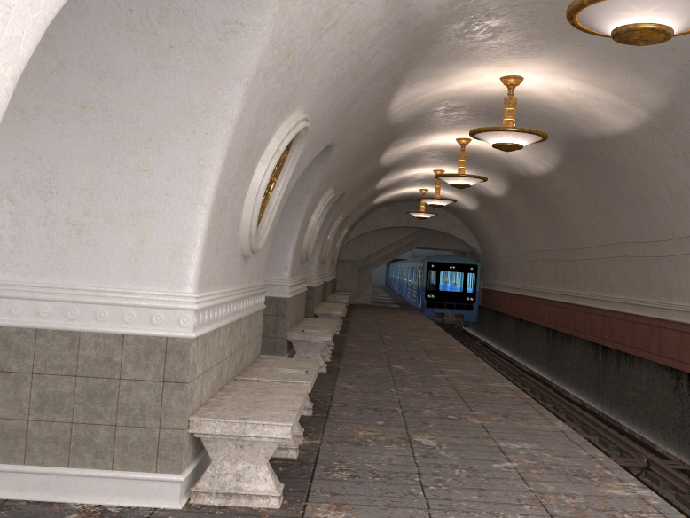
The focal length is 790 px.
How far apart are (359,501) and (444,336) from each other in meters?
13.2

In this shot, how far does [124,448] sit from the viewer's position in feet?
15.2

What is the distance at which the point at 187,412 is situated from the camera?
4.67m

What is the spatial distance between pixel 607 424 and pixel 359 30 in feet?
33.2

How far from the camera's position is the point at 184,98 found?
172 inches

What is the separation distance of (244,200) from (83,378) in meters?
1.71

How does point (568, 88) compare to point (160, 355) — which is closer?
point (160, 355)

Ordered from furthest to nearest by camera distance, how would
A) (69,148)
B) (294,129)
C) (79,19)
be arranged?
(294,129)
(69,148)
(79,19)

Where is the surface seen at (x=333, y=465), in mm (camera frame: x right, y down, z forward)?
(-84, 1497, 5793)

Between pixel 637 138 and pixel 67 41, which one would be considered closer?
pixel 67 41

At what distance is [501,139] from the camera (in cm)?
973

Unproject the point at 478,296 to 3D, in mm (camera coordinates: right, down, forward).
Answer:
(5011, 1412, 29354)

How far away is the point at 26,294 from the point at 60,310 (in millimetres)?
217

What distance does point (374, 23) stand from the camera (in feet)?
19.3

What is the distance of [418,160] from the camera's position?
1733cm

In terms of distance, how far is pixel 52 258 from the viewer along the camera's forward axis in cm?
467

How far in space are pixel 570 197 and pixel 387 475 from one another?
34.5 feet

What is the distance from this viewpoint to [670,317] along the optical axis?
1144 cm

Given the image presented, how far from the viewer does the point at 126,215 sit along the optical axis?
4.64m

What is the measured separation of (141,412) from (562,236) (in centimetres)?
1379

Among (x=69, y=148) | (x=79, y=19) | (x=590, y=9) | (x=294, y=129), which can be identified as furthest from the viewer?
(x=294, y=129)

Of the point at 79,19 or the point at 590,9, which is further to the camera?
the point at 590,9

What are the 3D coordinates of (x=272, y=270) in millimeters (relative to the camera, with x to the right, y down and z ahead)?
(-968, 158, 10666)
